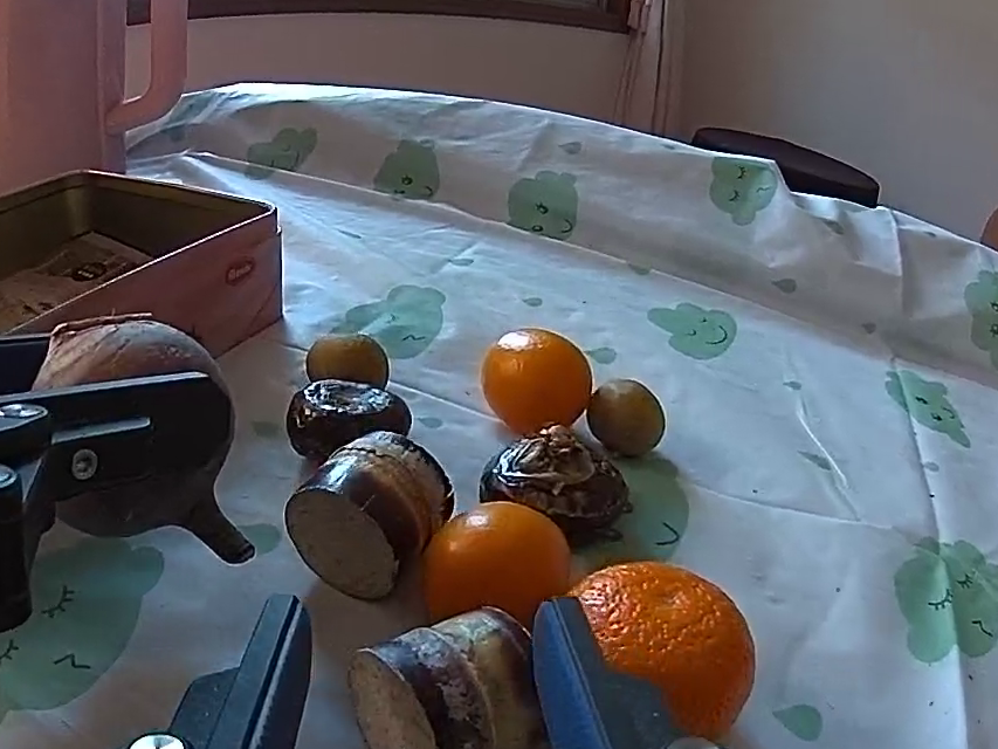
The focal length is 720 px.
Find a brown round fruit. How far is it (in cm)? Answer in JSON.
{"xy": [626, 418], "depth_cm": 22.9}
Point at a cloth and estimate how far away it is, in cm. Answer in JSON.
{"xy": [899, 418], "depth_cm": 27.0}
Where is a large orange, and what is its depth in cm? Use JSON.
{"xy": [672, 629], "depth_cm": 13.1}
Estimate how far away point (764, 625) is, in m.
0.175
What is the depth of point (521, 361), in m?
0.235
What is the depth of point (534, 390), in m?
0.232
